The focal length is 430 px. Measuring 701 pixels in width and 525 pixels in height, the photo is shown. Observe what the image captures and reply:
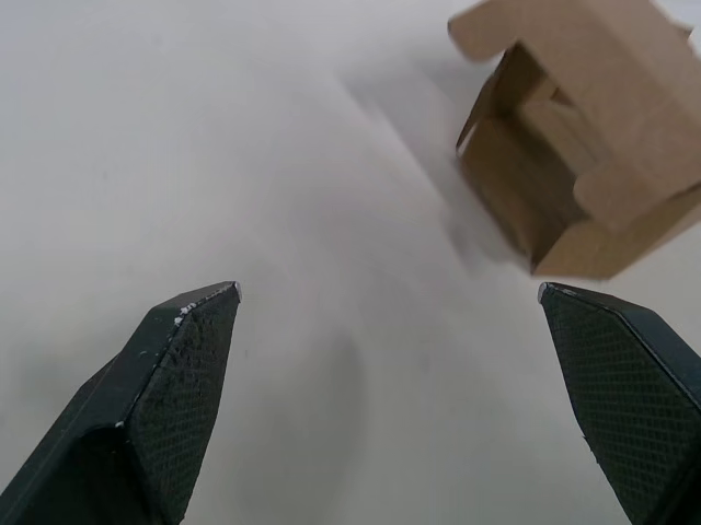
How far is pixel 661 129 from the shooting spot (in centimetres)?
12.7

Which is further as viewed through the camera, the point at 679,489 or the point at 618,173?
the point at 618,173

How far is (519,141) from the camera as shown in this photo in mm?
190

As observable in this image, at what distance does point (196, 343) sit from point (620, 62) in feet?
0.487

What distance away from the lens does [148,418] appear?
0.059 meters

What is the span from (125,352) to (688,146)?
0.152m

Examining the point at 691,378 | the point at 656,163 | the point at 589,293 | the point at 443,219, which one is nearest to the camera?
the point at 691,378

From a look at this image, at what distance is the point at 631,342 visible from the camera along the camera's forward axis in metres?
0.068

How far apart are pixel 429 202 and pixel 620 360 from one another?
0.115 m

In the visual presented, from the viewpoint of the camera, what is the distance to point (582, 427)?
8.3 centimetres

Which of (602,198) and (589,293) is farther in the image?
(602,198)

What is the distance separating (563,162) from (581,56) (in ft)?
0.197

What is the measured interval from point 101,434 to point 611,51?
0.546 ft

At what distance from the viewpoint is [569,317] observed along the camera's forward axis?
9.0 cm

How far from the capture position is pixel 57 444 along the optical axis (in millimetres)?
52

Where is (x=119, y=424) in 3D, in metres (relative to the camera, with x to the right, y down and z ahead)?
(-0.029, 0.021, 0.054)

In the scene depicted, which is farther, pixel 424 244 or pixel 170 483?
pixel 424 244

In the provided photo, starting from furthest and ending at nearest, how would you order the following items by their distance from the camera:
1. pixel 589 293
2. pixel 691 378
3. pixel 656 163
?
pixel 656 163
pixel 589 293
pixel 691 378

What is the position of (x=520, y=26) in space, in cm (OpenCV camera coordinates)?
(5.7, -7.9, 14.4)

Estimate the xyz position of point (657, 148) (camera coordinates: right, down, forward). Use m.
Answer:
(0.091, -0.034, 0.126)

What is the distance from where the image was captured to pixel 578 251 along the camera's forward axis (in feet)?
0.507

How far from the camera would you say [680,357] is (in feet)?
0.209
